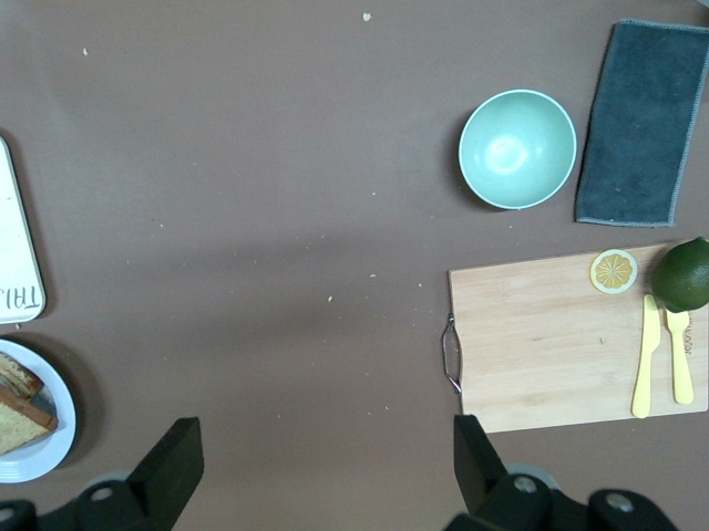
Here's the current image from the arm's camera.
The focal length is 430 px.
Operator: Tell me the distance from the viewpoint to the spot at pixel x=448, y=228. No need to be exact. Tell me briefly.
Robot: Somewhere near 56 centimetres.
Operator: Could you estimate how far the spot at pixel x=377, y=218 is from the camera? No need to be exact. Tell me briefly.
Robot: Maybe 56 centimetres.
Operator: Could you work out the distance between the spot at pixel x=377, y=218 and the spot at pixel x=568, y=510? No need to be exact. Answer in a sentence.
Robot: I'd say 48 centimetres.
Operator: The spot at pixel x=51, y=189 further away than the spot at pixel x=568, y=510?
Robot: Yes.
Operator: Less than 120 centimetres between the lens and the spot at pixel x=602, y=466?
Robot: Yes.
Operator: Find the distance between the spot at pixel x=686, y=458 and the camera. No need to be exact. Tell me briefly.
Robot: Maybe 60 centimetres.
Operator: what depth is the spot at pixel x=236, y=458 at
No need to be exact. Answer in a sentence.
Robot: Its depth is about 64 centimetres.
